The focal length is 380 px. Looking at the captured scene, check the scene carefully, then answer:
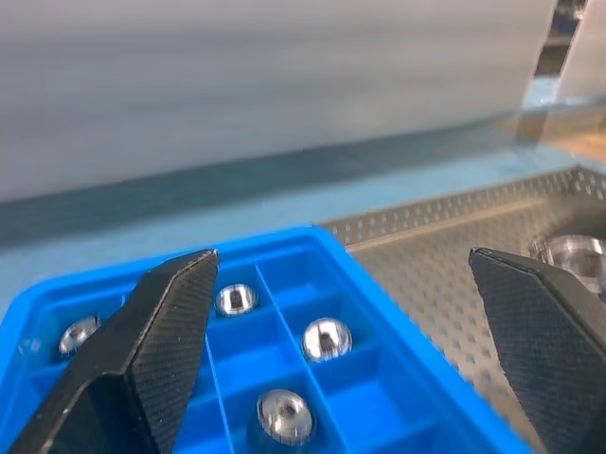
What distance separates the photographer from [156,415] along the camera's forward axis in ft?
0.213

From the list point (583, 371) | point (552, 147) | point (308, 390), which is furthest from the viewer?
point (552, 147)

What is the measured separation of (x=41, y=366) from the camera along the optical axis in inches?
8.62

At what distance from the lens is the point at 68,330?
250 millimetres

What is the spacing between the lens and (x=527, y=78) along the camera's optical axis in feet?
2.668

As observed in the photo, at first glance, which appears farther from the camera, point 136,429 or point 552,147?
point 552,147

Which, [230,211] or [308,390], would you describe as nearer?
[308,390]

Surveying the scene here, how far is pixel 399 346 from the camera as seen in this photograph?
0.214 meters

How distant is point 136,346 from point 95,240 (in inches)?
16.26

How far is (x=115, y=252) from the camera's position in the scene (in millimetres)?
395

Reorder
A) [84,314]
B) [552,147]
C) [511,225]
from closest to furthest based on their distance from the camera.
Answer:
[84,314], [511,225], [552,147]

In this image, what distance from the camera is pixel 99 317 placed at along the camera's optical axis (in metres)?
0.266

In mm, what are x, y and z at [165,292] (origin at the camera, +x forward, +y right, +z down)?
(72, -27, 13)

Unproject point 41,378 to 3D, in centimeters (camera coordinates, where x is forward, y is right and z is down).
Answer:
(21.3, -15.4, 8.9)

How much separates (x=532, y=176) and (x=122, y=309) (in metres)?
0.535

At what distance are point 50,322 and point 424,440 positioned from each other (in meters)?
0.243

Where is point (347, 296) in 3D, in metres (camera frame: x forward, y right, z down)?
(0.262, 0.032, 0.049)

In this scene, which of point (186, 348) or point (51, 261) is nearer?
point (186, 348)

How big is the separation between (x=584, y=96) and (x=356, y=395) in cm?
110.1

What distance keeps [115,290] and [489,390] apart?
10.70 inches

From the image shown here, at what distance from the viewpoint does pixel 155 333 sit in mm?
66

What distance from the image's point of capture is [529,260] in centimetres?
8.4

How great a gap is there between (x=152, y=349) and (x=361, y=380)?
19.4 centimetres
